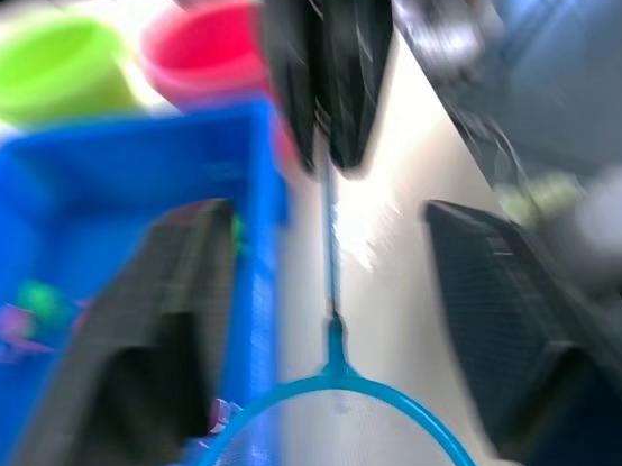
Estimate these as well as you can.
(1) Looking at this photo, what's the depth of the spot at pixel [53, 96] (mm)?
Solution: 327 millimeters
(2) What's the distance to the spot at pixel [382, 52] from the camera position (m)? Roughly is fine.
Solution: 0.12 meters
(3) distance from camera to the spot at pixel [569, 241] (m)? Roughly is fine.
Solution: 0.37 meters
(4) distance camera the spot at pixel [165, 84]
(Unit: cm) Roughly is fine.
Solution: 31 centimeters
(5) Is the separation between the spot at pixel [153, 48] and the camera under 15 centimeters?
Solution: No
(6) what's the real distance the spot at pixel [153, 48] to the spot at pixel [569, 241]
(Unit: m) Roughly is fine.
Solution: 0.37 meters
